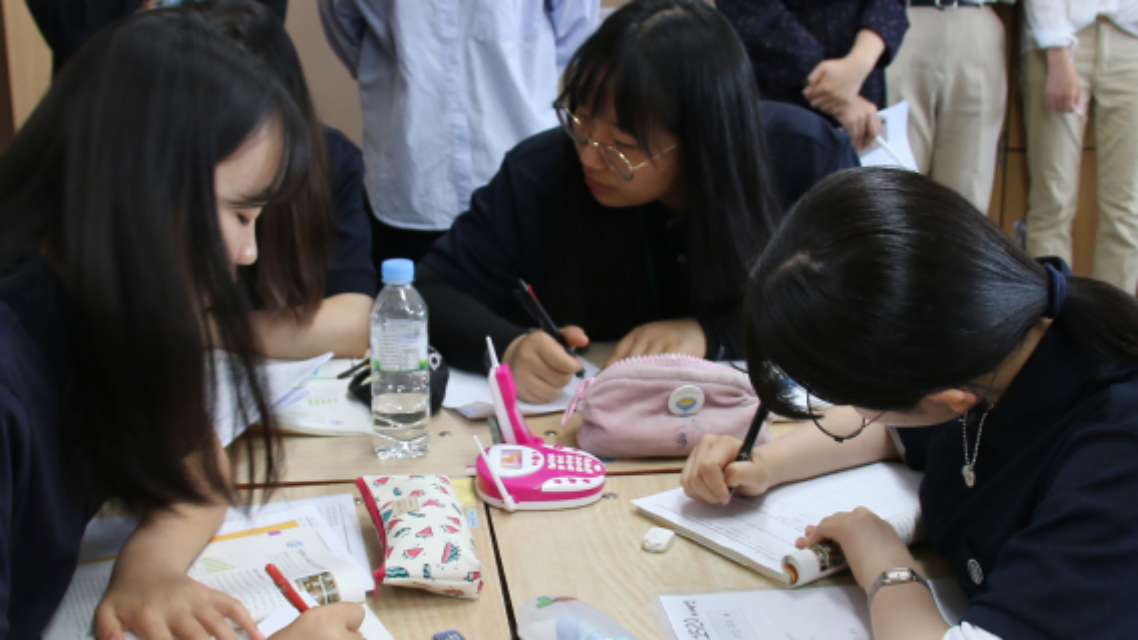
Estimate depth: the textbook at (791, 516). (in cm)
The textbook at (791, 516) lies at roughly 150.2cm from the camera.
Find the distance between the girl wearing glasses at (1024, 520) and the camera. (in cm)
Relative to the camera, the girl wearing glasses at (1024, 520) sits at a depth of 131.3cm.
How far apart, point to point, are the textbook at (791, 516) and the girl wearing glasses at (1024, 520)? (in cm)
The vector from the textbook at (791, 516) to the girl wearing glasses at (1024, 520) has a length of 23.9cm.
